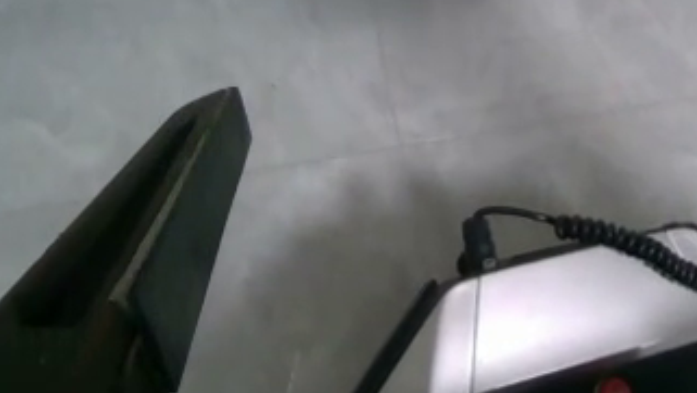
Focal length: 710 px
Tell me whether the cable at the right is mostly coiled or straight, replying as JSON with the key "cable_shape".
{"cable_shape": "coiled"}
Pixel column 309, row 205 — depth?
I'd say 81.2 cm.
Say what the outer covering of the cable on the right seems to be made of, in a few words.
Plastic or rubber
What is the direct line distance between the grey tiled floor at pixel column 485, row 66 and pixel column 64, row 179?
I get 48.5 cm.
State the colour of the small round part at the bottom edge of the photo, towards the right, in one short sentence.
The small round part is red.
Q: distance between pixel column 309, row 205 and pixel column 496, row 194?
Around 21.7 cm, point to point.
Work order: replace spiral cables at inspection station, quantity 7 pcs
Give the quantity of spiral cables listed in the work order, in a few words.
7 pcs
